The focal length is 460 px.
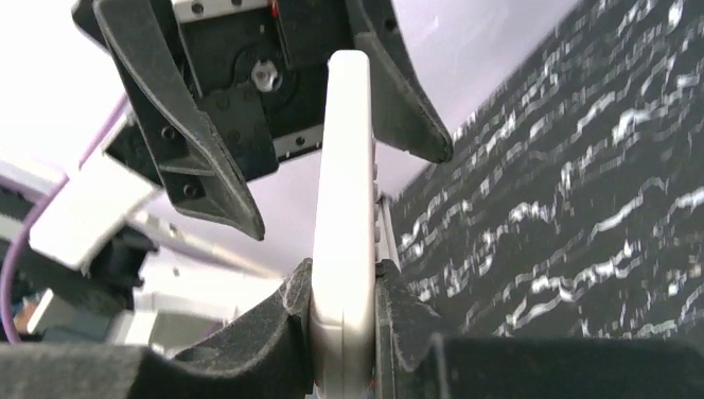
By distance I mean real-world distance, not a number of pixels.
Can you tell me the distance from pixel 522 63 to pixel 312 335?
27.90 inches

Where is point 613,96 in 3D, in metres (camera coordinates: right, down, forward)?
(0.296, -0.117, 0.510)

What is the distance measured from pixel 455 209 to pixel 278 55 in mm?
457

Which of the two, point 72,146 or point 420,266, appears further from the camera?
point 72,146

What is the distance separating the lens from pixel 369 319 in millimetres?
91

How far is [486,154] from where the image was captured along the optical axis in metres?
0.66

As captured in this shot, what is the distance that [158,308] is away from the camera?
0.51 metres

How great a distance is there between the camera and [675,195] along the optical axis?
392 mm

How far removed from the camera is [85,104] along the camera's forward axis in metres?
0.73

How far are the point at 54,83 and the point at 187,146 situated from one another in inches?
24.65

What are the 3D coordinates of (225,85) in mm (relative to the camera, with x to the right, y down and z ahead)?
(-67, -60, 249)

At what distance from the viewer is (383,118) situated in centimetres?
25.3

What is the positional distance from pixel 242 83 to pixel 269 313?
0.18 meters

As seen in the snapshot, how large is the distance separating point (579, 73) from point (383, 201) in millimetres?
398

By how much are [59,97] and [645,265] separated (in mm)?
808

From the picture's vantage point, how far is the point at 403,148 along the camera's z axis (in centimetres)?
24.6

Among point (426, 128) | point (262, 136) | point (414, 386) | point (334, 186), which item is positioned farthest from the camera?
point (262, 136)

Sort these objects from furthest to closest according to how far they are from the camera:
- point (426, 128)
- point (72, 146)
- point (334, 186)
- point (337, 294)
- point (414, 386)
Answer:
point (72, 146) → point (426, 128) → point (334, 186) → point (337, 294) → point (414, 386)

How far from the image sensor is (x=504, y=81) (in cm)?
71.4

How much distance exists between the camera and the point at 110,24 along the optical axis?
0.20m

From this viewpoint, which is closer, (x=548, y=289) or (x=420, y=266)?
(x=548, y=289)

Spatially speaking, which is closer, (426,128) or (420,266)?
(426,128)

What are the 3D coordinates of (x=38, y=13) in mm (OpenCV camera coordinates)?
(-431, -256, 654)
